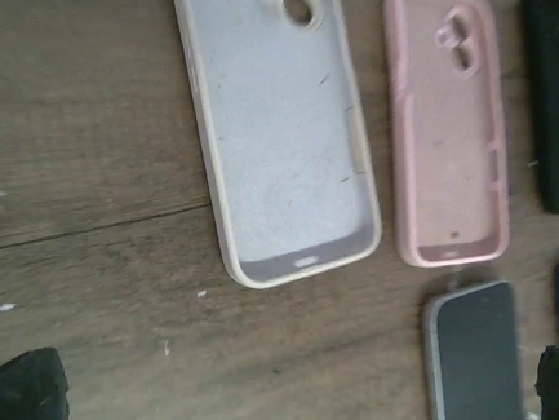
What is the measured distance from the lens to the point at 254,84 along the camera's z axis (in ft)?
0.710

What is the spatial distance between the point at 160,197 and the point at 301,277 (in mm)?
68

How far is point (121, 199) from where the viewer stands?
7.51 inches

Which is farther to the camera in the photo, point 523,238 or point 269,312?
point 523,238

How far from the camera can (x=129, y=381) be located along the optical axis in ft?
0.623

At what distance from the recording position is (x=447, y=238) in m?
0.277

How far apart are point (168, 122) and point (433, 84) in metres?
0.153

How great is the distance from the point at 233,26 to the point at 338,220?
9.8cm

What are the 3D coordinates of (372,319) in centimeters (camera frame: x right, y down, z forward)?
(4.6, 5.4, 25.2)

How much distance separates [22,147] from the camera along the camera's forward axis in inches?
6.84

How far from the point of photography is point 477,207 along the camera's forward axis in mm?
290

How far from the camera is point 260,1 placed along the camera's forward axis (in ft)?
0.720

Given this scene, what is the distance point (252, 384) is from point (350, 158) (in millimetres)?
111

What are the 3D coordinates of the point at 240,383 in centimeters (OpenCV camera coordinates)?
(-1.6, 7.2, 21.3)

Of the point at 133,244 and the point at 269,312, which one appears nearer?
the point at 133,244

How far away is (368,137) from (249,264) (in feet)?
0.305

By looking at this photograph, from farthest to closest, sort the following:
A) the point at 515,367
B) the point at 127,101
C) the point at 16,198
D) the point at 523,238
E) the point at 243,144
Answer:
the point at 523,238 → the point at 515,367 → the point at 243,144 → the point at 127,101 → the point at 16,198

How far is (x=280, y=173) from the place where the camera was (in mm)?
222

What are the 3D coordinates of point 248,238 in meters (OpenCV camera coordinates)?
(-0.013, 0.012, 0.213)

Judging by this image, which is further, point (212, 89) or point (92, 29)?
point (212, 89)

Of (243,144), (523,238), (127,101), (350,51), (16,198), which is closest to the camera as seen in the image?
(16,198)

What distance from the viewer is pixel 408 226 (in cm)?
25.6

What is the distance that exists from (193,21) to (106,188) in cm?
7.4
